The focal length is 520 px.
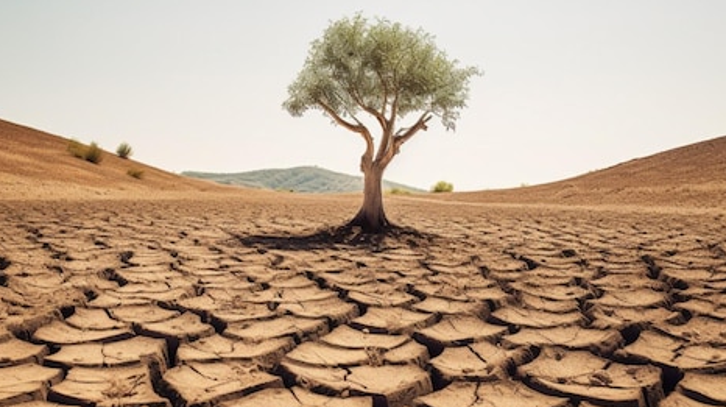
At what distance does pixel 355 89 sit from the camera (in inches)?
287

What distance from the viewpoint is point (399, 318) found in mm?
2769

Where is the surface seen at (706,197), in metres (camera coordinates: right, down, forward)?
(8.80, -0.16, 13.12)

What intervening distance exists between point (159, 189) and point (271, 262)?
1390 cm

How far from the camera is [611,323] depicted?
8.58ft

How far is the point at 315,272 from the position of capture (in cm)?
394

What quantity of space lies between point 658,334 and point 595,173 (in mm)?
21321

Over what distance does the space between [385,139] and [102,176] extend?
12.7m

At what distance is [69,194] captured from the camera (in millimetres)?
12156

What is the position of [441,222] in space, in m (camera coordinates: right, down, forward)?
(1.37, 0.33, 9.04)

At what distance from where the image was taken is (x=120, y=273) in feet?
12.1

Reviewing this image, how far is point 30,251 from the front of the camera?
4.38 m

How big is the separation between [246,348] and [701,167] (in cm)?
1960

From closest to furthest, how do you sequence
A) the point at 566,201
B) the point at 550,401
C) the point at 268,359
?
the point at 550,401, the point at 268,359, the point at 566,201

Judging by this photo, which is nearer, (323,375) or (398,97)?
(323,375)

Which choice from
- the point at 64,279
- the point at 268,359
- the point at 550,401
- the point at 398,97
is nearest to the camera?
the point at 550,401

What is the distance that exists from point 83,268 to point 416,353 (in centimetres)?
272

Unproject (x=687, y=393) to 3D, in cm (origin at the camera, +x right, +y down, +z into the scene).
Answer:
(116, 68, 182)

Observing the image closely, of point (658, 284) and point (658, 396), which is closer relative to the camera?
point (658, 396)

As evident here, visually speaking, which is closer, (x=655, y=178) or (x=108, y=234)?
(x=108, y=234)

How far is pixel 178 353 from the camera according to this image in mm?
2222

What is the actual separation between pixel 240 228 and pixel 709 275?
17.0 ft

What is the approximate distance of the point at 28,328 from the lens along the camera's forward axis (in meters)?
2.49
